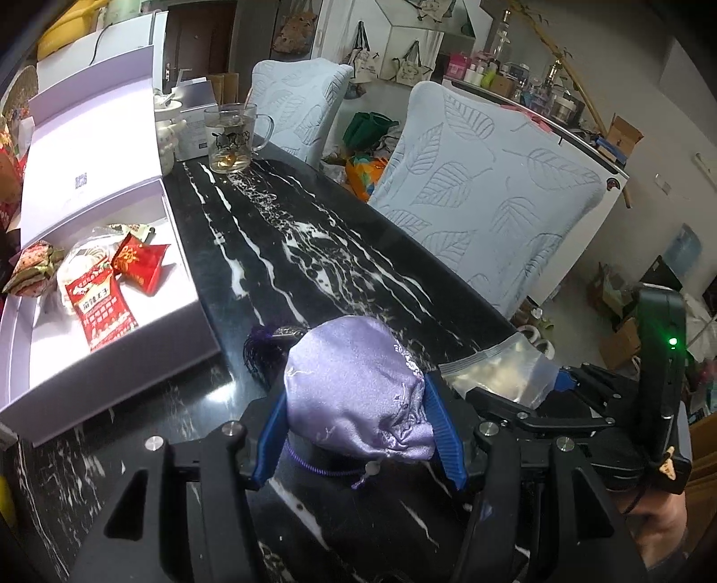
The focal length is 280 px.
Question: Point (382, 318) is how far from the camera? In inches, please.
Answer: 9.3 in

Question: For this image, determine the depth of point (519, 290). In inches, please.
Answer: 17.9 in

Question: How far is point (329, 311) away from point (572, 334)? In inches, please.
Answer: 73.7 in

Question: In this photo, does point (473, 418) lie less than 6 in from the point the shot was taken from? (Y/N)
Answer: Y

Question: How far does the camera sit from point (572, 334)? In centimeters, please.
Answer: 139.8 cm

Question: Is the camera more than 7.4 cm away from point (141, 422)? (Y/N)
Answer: Y

